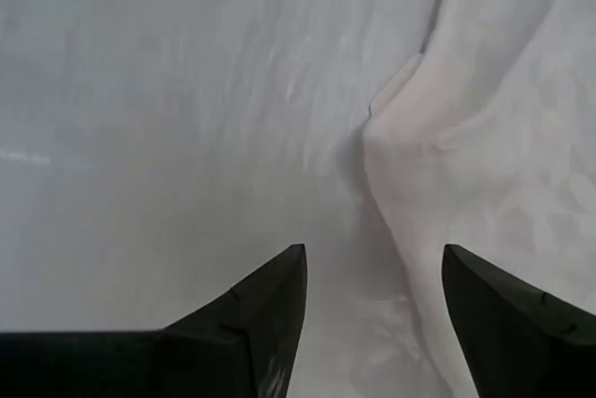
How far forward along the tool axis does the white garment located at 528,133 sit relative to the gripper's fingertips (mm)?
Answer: The approach-axis offset between the TCP and the white garment located at 528,133 is 56 millimetres.
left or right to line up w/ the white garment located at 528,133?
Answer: Relative to my fingers, the white garment located at 528,133 is on my right.
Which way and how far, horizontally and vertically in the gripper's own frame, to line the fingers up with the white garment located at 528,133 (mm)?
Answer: Aligning the claw with the white garment located at 528,133 in gripper coordinates takes 70 millimetres to the right and 29 millimetres up.
